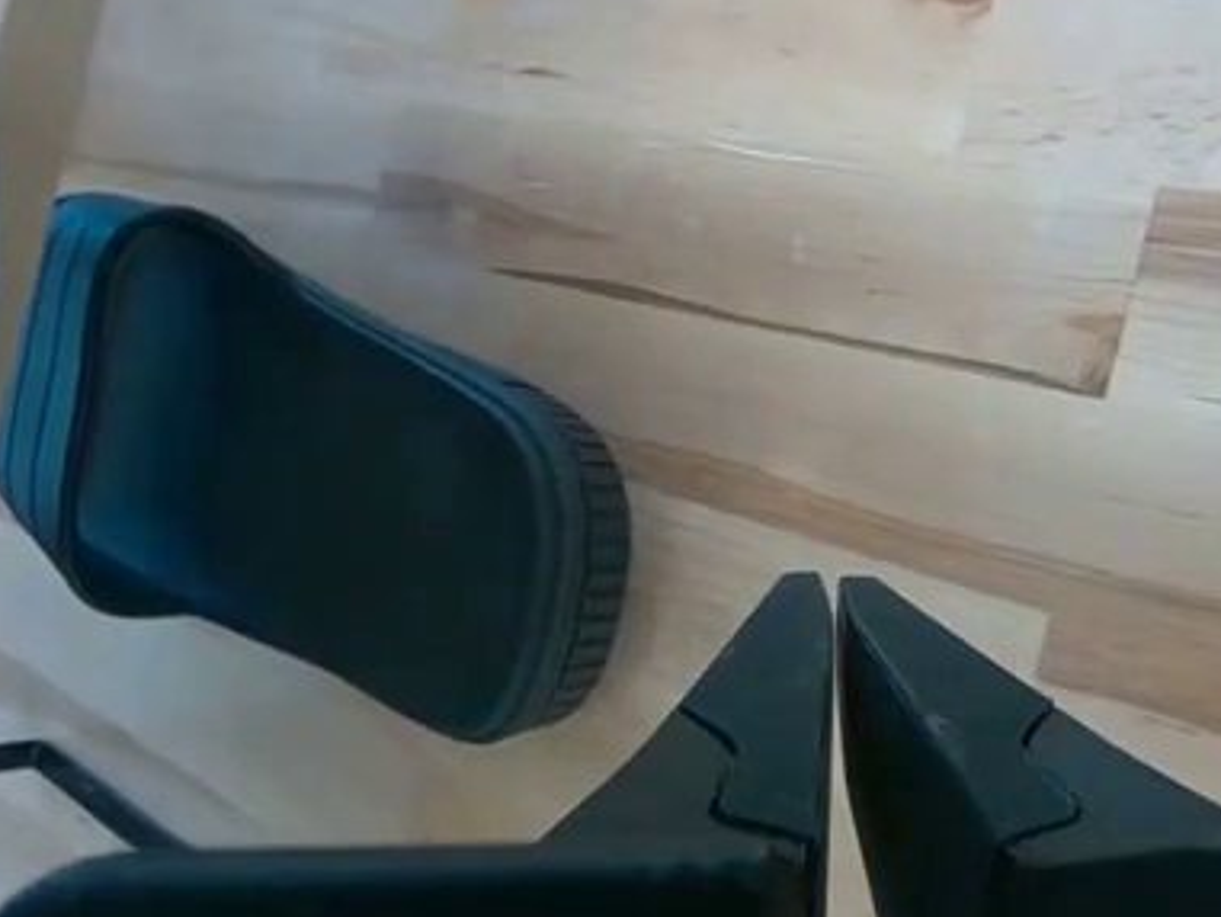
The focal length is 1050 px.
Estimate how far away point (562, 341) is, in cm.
27.3
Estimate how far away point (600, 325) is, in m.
0.268
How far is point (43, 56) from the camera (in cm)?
14.4
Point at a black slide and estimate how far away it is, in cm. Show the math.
Position in the image: (280, 476)
Endpoints: (257, 638), (372, 318)
Size in pixels = sqrt((372 - 257)^2 + (638 - 318)^2) = 340 px
Real size ≈ 9.1 cm
Depth = focal length * real size / size in pixels = 1050 * 9.1 / 340 = 28.1 cm
